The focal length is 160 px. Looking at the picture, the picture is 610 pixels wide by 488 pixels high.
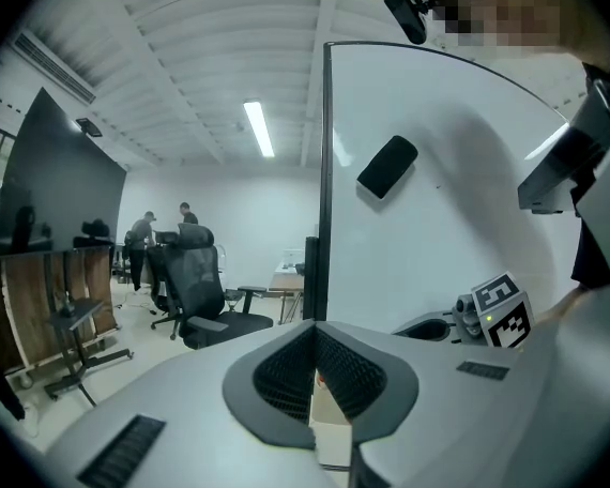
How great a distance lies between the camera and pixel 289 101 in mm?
1677

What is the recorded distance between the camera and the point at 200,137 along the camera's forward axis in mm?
2174

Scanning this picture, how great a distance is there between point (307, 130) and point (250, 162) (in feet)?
5.198

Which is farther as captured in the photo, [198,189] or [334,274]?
[198,189]

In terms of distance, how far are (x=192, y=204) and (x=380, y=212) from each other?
3.856 m

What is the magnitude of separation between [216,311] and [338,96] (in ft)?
4.843

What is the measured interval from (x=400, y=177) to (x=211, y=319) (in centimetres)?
141.9

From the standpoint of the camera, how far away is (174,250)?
0.903m

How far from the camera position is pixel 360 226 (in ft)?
0.865

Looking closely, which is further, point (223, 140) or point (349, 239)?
point (223, 140)

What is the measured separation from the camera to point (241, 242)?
311.9 cm

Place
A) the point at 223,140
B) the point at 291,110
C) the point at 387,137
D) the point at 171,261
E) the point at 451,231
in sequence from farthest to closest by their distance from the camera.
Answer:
the point at 223,140
the point at 291,110
the point at 171,261
the point at 387,137
the point at 451,231

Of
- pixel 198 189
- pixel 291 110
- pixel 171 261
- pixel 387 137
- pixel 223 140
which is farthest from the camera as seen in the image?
pixel 198 189

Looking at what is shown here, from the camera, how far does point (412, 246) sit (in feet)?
0.791

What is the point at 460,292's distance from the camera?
0.706ft

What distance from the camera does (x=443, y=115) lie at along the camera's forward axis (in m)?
0.217

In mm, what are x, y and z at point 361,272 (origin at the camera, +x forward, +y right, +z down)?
(263, 95, 49)

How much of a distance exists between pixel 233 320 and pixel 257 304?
1672mm

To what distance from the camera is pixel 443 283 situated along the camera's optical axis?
0.738 feet

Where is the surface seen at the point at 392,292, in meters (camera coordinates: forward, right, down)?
(0.249, 0.149, 0.085)

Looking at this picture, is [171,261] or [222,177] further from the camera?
[222,177]

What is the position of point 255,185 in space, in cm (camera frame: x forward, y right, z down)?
(313.6, -102.9, -118.6)

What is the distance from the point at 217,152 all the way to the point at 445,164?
3.729m
